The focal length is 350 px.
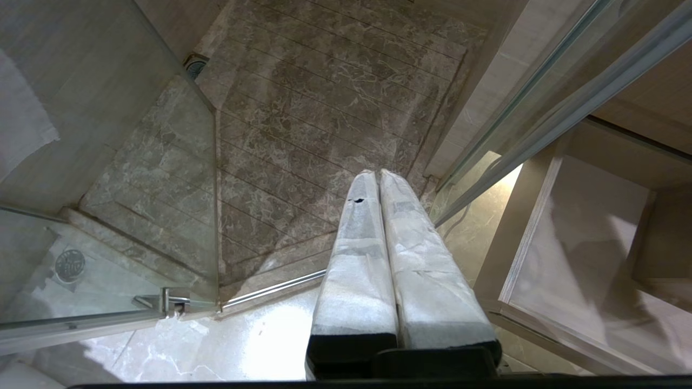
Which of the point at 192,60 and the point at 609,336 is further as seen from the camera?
the point at 192,60

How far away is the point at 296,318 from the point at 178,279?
0.330 metres

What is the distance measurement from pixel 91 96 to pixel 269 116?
0.566 metres

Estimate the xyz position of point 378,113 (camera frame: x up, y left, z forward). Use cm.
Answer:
(26.2, -9.6, 105.4)

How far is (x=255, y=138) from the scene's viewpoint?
3.387ft

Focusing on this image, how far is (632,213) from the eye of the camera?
731 millimetres

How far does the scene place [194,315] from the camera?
2.412 feet

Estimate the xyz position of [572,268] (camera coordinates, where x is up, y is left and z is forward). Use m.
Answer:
(-0.136, -0.455, 0.705)

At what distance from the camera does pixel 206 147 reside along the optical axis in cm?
94.2

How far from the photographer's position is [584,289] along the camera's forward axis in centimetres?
69.5

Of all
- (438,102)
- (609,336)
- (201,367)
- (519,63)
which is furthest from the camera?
(438,102)

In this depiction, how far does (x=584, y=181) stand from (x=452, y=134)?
0.302 meters

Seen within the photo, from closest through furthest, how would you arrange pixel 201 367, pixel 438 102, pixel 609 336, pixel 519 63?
pixel 519 63 → pixel 609 336 → pixel 201 367 → pixel 438 102

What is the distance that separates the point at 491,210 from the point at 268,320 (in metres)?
0.682

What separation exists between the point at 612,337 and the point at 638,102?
0.442m

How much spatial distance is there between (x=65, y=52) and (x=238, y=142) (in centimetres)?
57.4

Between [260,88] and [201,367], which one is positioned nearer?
[201,367]

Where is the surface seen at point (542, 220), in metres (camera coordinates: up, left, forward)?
(-0.039, -0.405, 0.723)

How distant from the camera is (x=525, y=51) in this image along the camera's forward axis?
1.518 ft

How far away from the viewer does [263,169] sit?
3.300 feet

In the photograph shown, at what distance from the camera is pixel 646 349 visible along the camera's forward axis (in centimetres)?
67.1

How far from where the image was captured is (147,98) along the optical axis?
2.167ft
